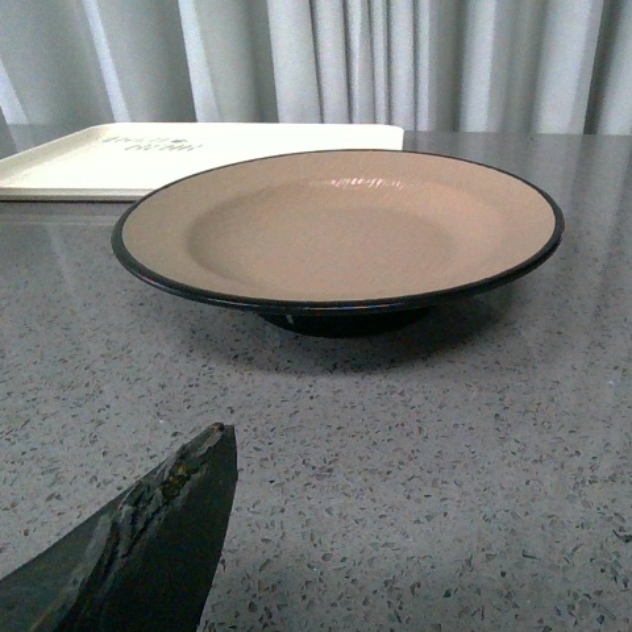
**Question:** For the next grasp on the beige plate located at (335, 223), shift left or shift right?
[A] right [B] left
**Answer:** B

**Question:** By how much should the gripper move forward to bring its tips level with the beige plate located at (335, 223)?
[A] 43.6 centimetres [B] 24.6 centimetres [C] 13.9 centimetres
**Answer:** B

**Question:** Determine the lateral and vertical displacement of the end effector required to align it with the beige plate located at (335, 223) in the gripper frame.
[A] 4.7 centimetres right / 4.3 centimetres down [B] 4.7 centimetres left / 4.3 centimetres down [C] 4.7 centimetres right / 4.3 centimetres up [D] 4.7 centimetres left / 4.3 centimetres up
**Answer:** B

